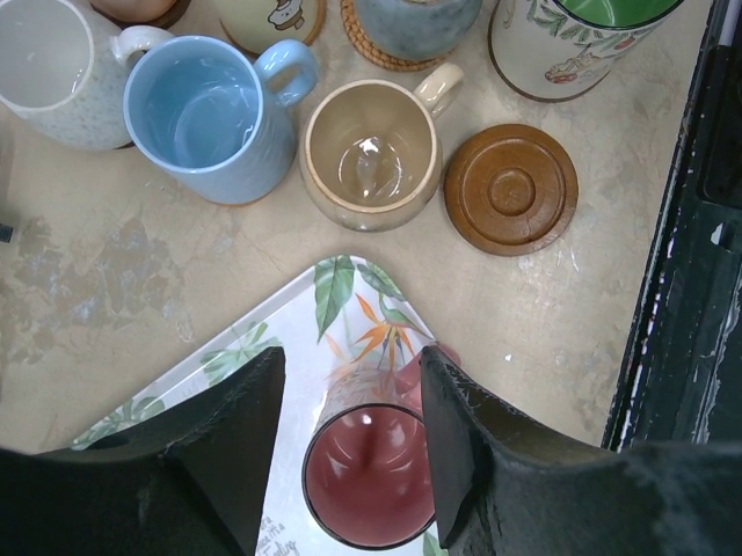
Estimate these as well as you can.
Is it false that the wooden coaster at (x=511, y=178) sits left of the photo's centre? Answer: yes
For a grab at the centre of this view, which way would the grab be too far relative to the wooden coaster at (x=511, y=178), left or right? Answer: left
